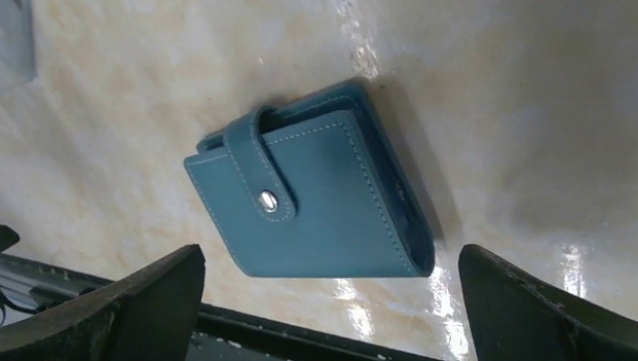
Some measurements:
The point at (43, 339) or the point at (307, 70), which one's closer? point at (43, 339)
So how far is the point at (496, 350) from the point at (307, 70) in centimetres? 11.3
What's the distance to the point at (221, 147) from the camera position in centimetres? 19.5
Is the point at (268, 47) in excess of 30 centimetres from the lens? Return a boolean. False
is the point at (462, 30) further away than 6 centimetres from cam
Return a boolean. True
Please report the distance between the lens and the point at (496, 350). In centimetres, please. 11.1
